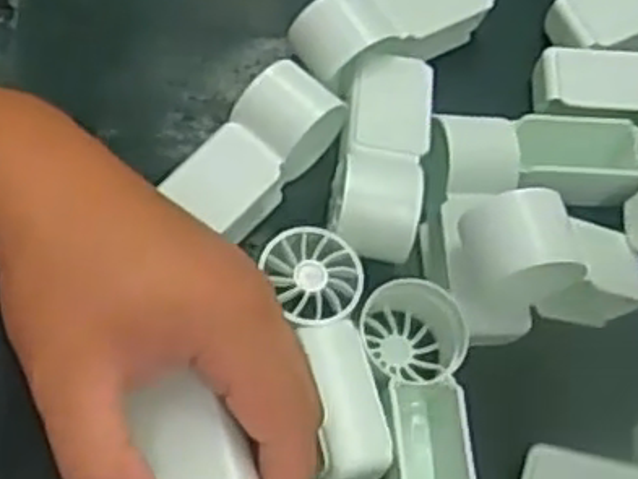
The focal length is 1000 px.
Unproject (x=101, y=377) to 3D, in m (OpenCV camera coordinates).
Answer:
(-0.064, 0.040, 0.290)

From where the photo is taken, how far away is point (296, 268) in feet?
1.207

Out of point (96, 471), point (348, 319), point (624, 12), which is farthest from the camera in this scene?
point (624, 12)

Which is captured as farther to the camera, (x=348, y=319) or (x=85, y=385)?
(x=348, y=319)

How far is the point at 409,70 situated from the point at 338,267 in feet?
0.354

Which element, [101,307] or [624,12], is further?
[624,12]

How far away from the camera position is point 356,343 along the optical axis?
36.5 cm

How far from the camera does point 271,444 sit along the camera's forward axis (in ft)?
1.006

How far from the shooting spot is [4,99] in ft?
1.083

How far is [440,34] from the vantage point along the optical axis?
1.463ft

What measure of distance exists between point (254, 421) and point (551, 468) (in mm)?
120

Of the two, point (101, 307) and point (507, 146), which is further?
point (507, 146)

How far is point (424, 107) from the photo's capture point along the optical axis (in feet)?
1.433

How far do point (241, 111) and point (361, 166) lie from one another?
5.2 cm

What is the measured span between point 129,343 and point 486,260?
5.63 inches

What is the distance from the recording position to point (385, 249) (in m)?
0.396

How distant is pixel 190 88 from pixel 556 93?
15.9 cm

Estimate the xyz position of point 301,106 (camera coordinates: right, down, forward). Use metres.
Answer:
(-0.007, -0.051, 0.386)

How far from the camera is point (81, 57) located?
1.425 ft

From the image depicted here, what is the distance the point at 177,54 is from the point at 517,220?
6.91 inches

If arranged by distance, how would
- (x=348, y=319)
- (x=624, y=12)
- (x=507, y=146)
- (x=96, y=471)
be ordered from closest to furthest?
(x=96, y=471) < (x=348, y=319) < (x=507, y=146) < (x=624, y=12)

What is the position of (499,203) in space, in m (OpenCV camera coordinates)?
(0.064, -0.013, 0.363)

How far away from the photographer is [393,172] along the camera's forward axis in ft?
1.310
